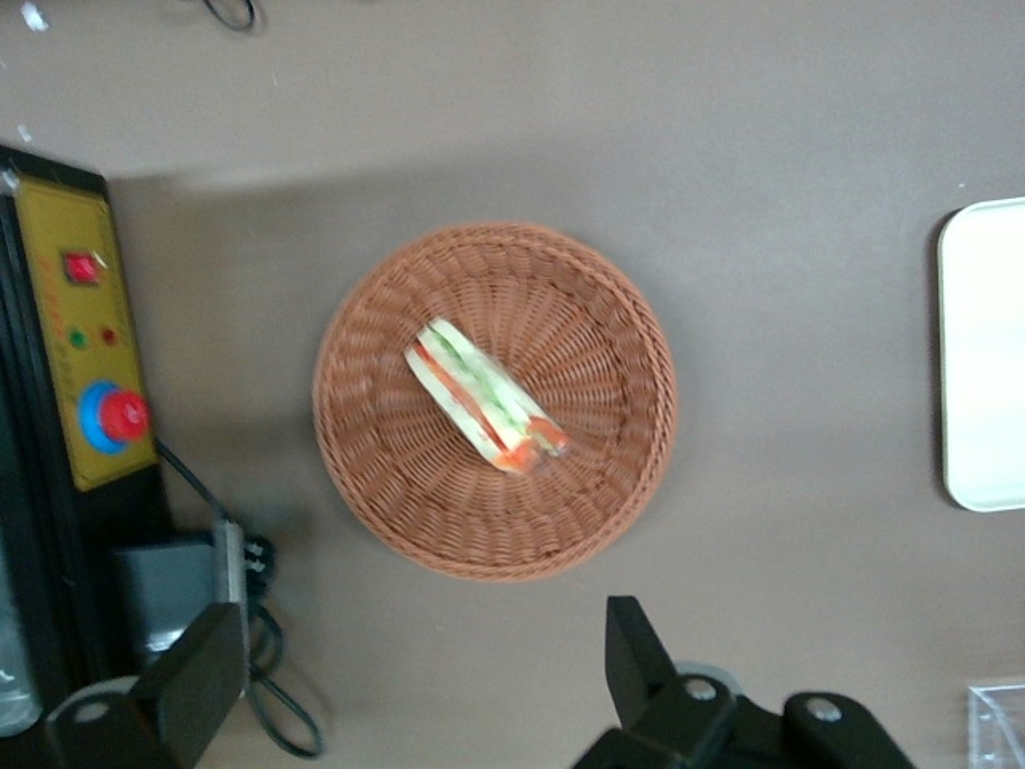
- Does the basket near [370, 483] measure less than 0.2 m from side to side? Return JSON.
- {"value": false}
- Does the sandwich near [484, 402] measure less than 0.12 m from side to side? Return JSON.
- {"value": true}
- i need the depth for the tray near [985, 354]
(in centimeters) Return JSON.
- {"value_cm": 53.1}
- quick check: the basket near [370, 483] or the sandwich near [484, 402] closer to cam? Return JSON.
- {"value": "sandwich"}
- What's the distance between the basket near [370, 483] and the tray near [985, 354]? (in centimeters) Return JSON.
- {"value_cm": 54.1}
